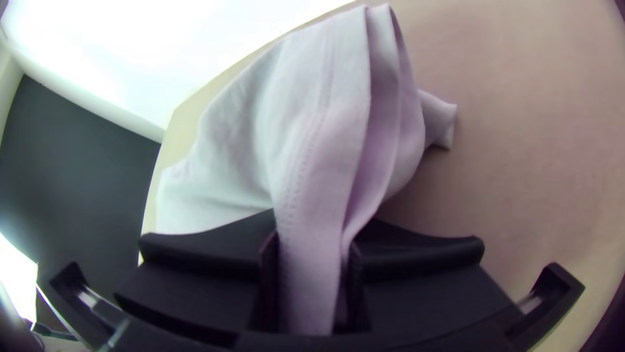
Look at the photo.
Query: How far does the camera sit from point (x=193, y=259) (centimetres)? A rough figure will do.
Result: Roughly 4 cm
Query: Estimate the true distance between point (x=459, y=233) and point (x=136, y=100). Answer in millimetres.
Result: Roughly 857 mm
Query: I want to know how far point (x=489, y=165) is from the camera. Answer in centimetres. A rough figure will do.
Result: Roughly 8 cm
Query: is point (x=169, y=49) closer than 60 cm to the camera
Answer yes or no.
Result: Yes
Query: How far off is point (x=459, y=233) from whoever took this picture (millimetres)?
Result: Roughly 77 mm
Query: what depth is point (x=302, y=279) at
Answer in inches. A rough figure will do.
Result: Roughly 2 in
